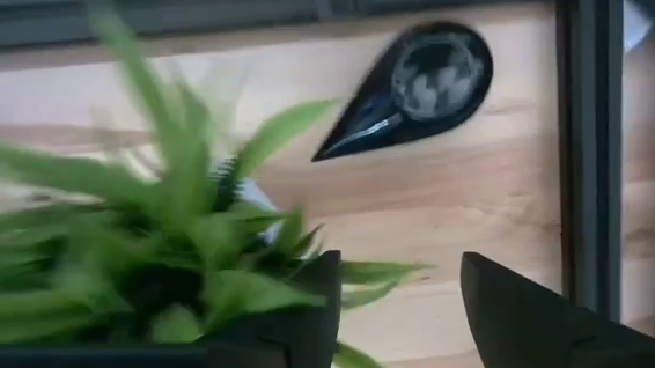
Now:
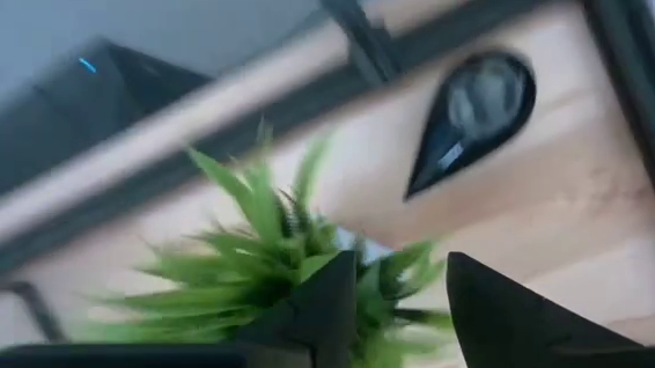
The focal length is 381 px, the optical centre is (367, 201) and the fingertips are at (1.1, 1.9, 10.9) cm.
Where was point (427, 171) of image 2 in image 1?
[348, 139]
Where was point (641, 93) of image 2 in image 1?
[584, 124]
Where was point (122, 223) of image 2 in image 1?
out of view
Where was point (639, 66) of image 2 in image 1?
[591, 97]
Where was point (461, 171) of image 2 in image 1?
[384, 149]
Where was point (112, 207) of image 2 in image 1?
out of view
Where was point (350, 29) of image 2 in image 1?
out of view
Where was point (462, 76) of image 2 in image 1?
[419, 45]
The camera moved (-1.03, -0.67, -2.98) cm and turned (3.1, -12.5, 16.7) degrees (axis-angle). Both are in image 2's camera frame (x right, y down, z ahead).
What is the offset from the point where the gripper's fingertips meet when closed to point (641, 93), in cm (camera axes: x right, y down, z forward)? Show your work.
Match in image 1: (584, 124)
Lens distortion: small
Corrected for the turn = (584, 124) rotated by (-3.1, 12.5, -16.7) degrees = (670, 54)
Shift in y = 54 − 93 = -39 px
Pixels from centre = 54 − 201 = -147 px
Depth = (focal length × move down − pixels from centre × move ahead) / shift = (381 × (-0.67) − (-147) × (-2.98)) / (-39) = (-255.27 − 438.06) / (-39) = -693.33 / (-39) = 17.8 cm
Right of the camera ≈ 13.0 cm
Down from the camera ≈ -5.1 cm
From the fingertips = (right, down, depth) − fingertips = (13.0, -5.1, 17.8) − (1.1, 1.9, 10.9) = (11.9, -7.0, 6.9) cm
If I closed now, would that point be between the fingertips? no
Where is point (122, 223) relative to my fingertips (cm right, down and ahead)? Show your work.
Match in image 1: out of view, so can't triangulate
Depth ≈ 25.5 cm
Right of the camera ≈ -16.7 cm
Down from the camera ≈ 1.5 cm
From the fingertips = (right, down, depth) − fingertips = (-16.7, 1.5, 25.5) − (1.1, 1.9, 10.9) = (-17.8, -0.4, 14.6) cm
If I closed now, would that point be between the fingertips? no
